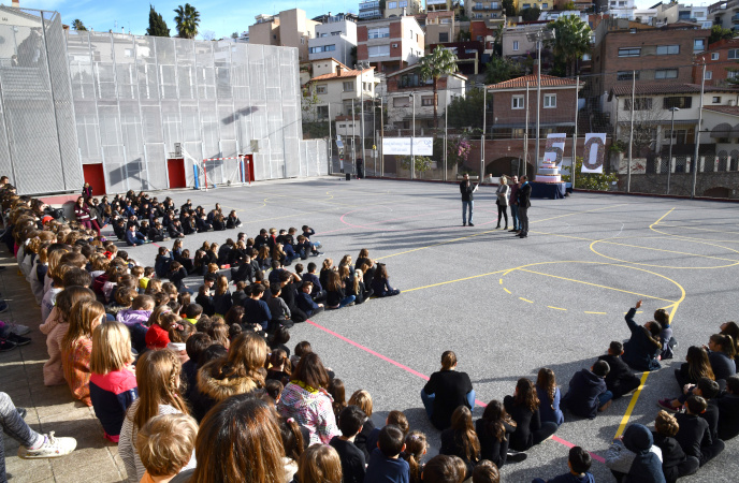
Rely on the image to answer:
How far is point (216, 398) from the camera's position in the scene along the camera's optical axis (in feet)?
16.2

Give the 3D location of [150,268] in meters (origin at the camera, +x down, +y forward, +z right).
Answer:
(0.60, 11.18, -4.76)

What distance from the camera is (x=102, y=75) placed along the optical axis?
36000mm

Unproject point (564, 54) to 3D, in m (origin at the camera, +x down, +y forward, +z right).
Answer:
(-20.95, 57.44, 21.79)

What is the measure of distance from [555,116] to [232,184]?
28937 millimetres

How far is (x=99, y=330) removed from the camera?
16.5ft

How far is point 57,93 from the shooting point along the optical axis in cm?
3362

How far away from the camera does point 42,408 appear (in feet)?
20.9

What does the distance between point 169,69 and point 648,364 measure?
1557 inches

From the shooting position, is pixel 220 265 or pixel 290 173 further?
pixel 290 173

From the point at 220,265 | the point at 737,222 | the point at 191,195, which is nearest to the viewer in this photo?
the point at 220,265

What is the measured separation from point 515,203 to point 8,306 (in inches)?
585

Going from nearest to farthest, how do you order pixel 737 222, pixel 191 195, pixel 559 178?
pixel 737 222 < pixel 559 178 < pixel 191 195

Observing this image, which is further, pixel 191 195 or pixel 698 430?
pixel 191 195

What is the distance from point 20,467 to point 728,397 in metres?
7.67

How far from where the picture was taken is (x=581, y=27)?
5662 cm

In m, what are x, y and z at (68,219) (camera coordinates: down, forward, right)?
(-0.97, 22.56, -13.23)

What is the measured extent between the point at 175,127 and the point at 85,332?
121 feet

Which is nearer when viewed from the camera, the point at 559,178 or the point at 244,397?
the point at 244,397

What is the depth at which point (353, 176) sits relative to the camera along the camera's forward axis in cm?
4369

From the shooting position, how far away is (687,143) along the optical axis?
42.0 meters

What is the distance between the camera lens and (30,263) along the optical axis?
10.9 metres

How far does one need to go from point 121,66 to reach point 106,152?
6317mm
